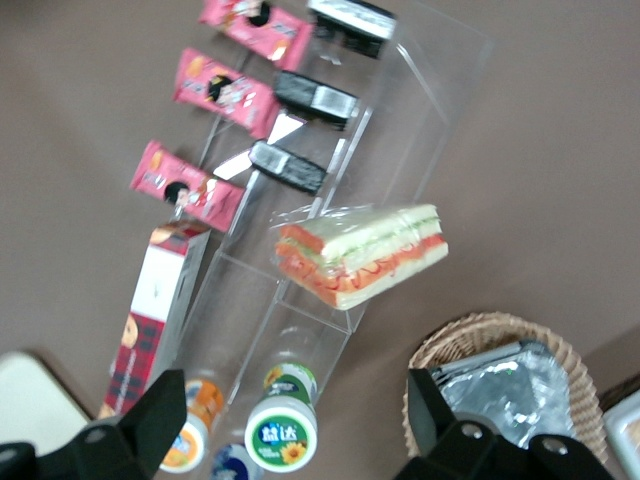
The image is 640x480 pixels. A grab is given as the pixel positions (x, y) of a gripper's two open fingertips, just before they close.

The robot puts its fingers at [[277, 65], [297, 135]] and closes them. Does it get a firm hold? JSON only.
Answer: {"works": true}

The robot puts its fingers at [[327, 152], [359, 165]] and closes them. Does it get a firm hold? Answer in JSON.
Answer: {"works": true}

